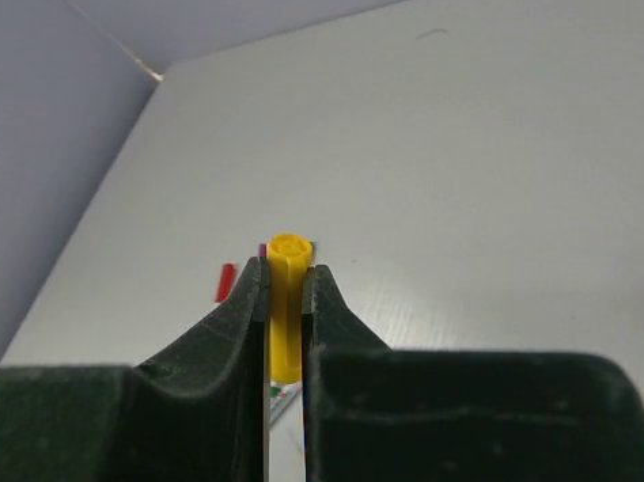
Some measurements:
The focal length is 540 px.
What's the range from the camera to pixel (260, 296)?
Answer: 4.6 in
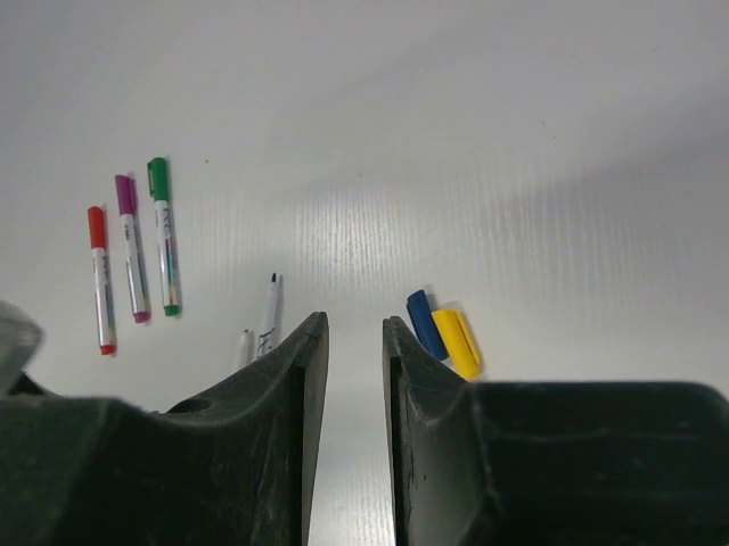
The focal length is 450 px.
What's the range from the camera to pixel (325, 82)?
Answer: 12.7 in
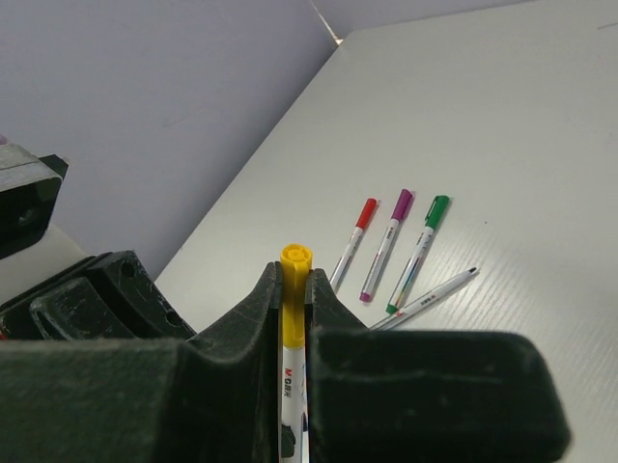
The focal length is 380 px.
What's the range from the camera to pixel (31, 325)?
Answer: 5.7 in
